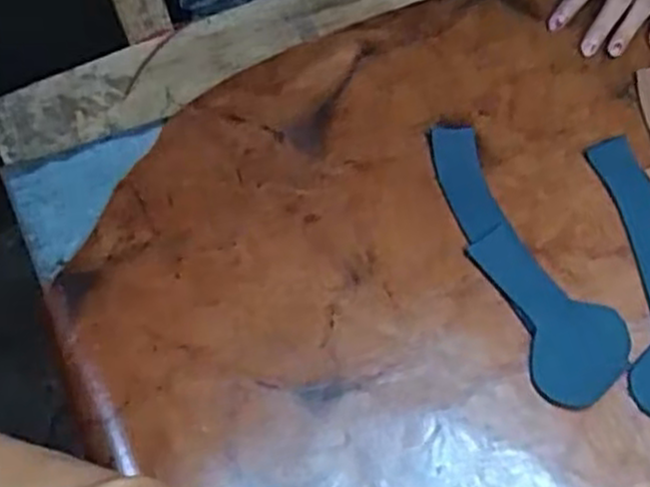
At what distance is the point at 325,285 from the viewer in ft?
1.781

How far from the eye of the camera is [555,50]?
2.069ft

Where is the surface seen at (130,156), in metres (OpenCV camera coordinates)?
(-0.142, -0.064, 0.587)

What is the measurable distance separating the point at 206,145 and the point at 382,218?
13.8 centimetres

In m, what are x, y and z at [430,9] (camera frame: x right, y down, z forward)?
(0.087, -0.191, 0.651)

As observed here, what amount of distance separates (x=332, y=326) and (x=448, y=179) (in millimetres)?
140

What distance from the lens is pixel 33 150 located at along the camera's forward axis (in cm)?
59.8

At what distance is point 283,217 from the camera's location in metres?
0.569

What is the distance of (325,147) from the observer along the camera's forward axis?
59.6cm

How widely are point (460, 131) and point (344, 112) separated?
89 mm

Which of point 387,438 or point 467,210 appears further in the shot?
point 467,210

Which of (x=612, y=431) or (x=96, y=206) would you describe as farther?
(x=96, y=206)

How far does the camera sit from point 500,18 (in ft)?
2.119

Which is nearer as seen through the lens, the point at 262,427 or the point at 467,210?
the point at 262,427

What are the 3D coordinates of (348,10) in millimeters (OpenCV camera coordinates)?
(20, -194, 664)

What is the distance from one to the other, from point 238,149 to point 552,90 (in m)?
0.246

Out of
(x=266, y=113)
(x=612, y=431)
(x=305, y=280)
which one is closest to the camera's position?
(x=612, y=431)

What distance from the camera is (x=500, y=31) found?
0.639 m

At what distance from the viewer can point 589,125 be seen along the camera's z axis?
596 mm

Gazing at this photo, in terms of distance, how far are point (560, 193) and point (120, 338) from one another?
0.320 m

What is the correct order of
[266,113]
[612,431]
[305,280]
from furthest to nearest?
[266,113]
[305,280]
[612,431]

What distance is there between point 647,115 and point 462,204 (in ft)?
0.534

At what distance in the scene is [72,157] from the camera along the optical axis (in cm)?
59.1
